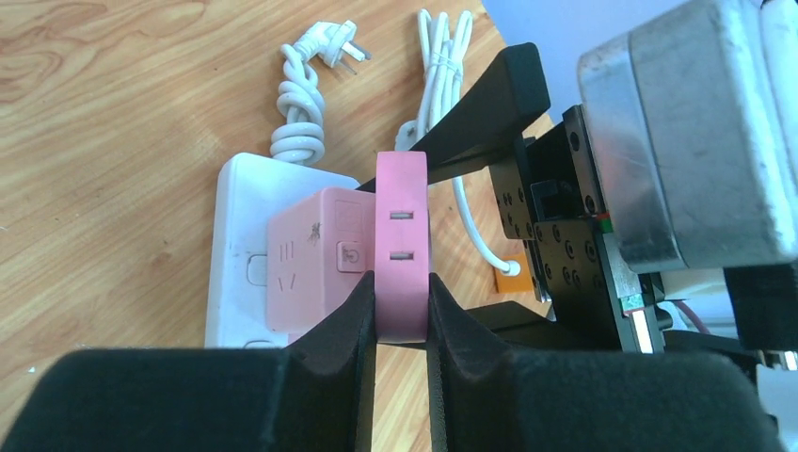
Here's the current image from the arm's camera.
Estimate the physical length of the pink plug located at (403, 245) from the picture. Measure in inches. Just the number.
2.4
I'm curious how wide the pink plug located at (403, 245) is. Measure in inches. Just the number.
0.6
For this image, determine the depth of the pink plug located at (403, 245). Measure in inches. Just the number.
4.8
